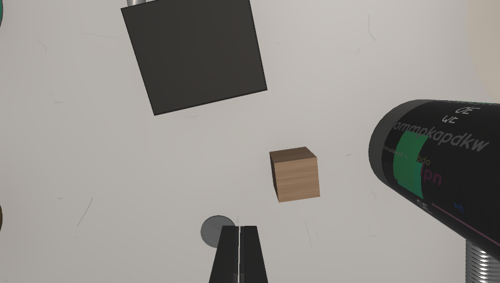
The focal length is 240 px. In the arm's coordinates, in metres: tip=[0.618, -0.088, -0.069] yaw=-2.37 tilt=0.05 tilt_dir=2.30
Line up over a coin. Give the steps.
Coin: at (214, 229)
Spot straight below the gripper: (239, 217)
Error right in the image ≈ -0.016 m
Error up in the image ≈ -0.008 m
Image right, in the arm's axes = (cos(yaw), sin(yaw)) = (cos(-2.37), sin(-2.37)) = (-0.717, -0.697)
Image up, in the arm's axes = (-sin(yaw), cos(yaw)) = (0.697, -0.717)
Move = error right × image right + error up × image up = -0.016 × (-0.717, -0.697) + (-0.008) × (0.697, -0.717) = (0.006, 0.017) m
Target = tip + move = (0.618, -0.088) + (0.006, 0.017) = (0.624, -0.071) m
Length of the move = √(0.006² + 0.017²) = 0.018 m
Lined up before moving (within 0.02 m)? 0.018 < 0.02, so yes
